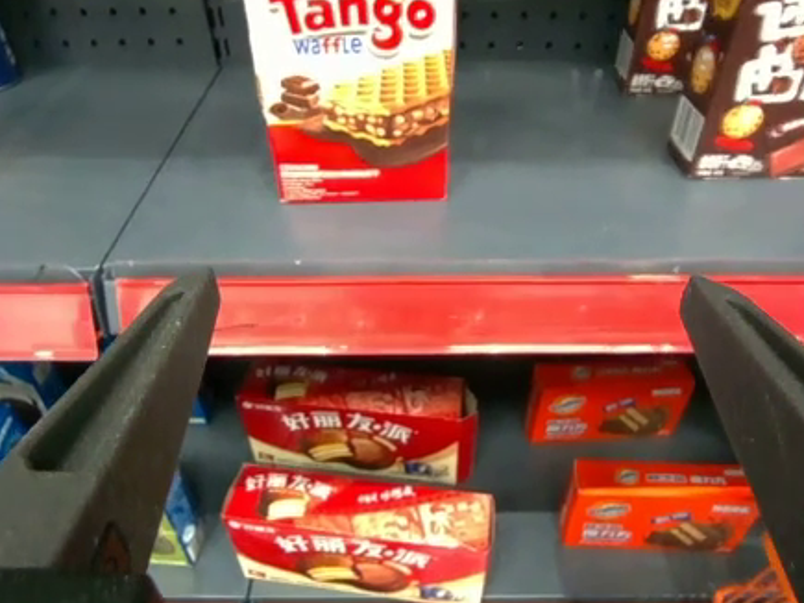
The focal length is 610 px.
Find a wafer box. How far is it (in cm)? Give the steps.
Position in the image: (359, 87)
Edges: (257, 89), (451, 89)
Span in the image = 451 − 257 = 194 px
Physical span ≈ 9.0 cm
Distance = focal length × physical span / span in the image = 610 × 9.0 / 194 = 28.3 cm
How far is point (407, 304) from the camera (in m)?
0.28
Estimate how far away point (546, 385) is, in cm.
58.2
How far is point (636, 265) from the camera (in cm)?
28.4
